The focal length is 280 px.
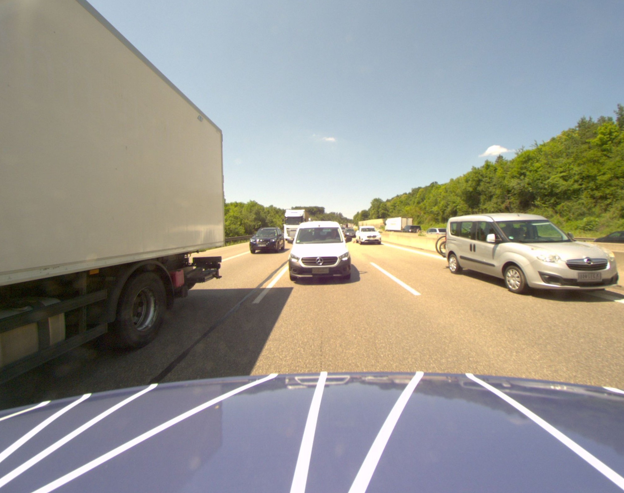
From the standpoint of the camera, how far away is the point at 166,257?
4.44m

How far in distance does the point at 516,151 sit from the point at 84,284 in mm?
68388

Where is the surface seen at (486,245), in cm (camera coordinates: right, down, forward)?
(420, -4, 661)

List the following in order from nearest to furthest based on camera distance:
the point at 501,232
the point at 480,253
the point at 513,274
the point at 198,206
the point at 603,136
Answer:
the point at 198,206
the point at 513,274
the point at 480,253
the point at 501,232
the point at 603,136

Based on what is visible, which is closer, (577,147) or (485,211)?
(577,147)

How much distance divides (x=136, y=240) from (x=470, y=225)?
308 inches

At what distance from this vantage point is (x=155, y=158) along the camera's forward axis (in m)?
4.12

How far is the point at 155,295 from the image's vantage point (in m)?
4.26

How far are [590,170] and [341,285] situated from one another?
1817 inches

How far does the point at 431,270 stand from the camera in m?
10.5

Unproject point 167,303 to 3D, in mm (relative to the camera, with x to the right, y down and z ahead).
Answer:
(-2260, 878, 4641)

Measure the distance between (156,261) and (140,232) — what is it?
56cm

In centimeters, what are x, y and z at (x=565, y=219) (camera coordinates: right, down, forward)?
(3531, -375, 3762)

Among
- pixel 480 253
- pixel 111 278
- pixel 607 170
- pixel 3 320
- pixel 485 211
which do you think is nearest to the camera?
pixel 3 320

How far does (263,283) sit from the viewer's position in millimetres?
9007

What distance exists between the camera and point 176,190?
15.6 feet

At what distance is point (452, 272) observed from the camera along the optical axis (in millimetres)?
8764

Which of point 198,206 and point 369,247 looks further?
point 369,247

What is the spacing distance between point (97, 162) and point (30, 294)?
1451 millimetres

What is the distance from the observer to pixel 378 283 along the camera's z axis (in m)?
8.35

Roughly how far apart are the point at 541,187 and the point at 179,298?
56.0 m

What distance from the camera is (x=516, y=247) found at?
6262 mm

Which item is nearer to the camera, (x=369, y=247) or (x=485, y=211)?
(x=369, y=247)
